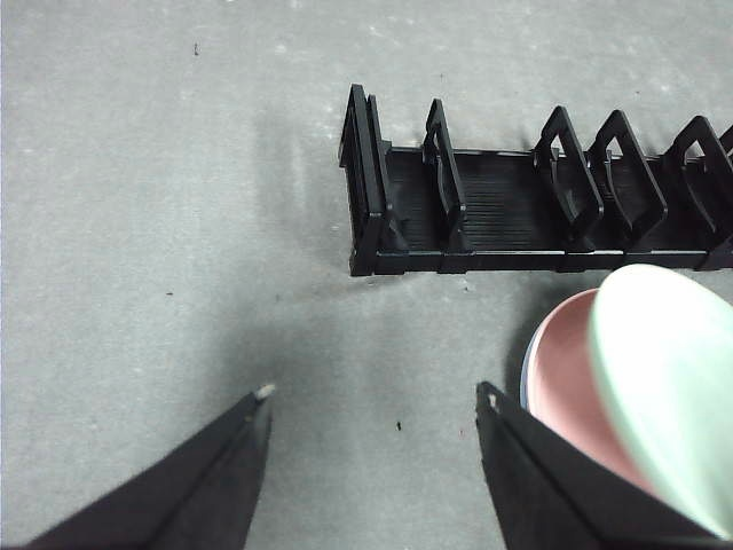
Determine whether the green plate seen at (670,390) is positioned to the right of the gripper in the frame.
yes
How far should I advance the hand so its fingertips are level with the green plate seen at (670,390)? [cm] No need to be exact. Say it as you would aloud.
sixteen centimetres
